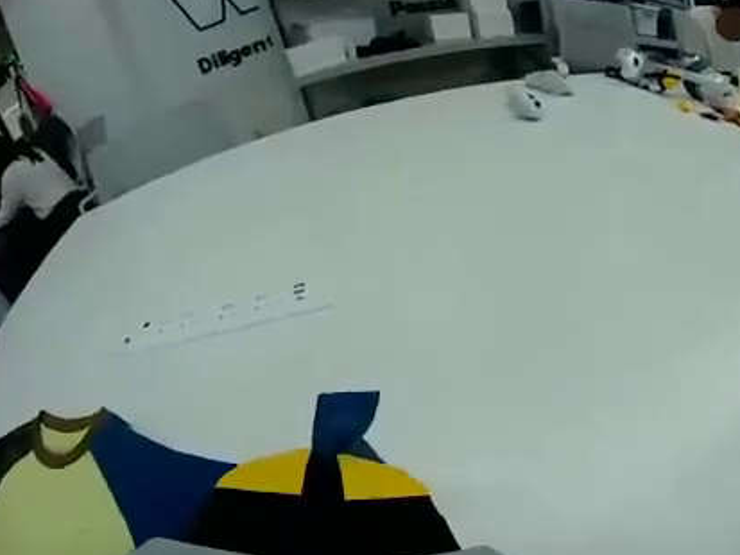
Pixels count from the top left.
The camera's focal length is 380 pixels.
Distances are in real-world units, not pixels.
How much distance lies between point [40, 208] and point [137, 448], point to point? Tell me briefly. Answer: About 1.94 metres apart.
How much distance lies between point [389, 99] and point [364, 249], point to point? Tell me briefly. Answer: About 2.15 metres apart.
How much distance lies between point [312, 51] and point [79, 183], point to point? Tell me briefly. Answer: About 1.59 metres apart.
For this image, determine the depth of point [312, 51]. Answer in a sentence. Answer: Its depth is about 1.61 metres.
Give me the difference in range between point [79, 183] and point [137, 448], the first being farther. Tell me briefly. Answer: Looks like 1.49 metres.
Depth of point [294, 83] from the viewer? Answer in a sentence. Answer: It's about 1.65 metres away.
